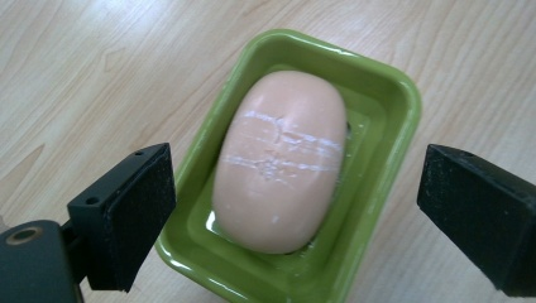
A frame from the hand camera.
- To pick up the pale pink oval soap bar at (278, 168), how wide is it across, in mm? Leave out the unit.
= 55
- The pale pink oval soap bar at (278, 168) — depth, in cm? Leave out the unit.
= 12.3
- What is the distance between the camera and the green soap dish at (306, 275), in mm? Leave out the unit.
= 140
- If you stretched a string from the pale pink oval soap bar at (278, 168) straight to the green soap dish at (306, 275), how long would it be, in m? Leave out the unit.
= 0.060
